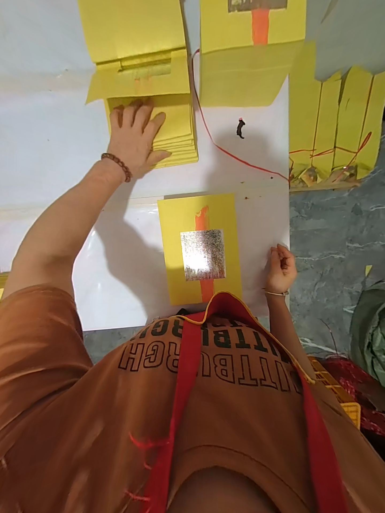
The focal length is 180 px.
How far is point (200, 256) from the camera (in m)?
0.381
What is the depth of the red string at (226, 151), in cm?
40.5
